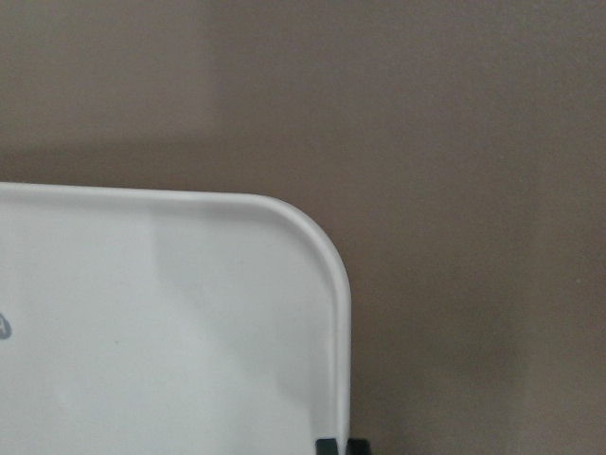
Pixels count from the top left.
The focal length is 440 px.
the point at column 78, row 295 range from camera - 20.9 cm.
the point at column 208, row 185 range from camera - 20.4 cm.
closer to camera (the point at column 67, row 360 vs the point at column 434, row 121) - The point at column 434, row 121.
straight-line distance the point at column 434, row 121 to the point at column 208, row 185 - 10.3 cm.
the point at column 338, row 265 depth (from camera) - 17.9 cm.
the point at column 338, row 265 / the point at column 67, row 360 distance - 14.4 cm.
depth reading for the point at column 170, row 106 - 20.4 cm.
